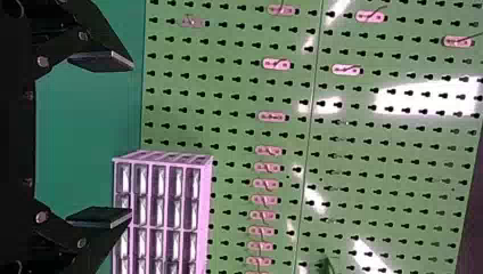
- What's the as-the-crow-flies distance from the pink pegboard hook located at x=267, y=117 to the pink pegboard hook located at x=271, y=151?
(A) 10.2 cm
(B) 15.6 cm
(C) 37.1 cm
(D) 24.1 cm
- A
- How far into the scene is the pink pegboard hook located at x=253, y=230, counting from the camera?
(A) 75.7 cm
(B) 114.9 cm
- A
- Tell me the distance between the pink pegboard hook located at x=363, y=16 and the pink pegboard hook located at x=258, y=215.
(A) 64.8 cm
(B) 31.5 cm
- A
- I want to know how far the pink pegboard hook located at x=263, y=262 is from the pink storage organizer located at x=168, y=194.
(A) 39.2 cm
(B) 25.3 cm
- A
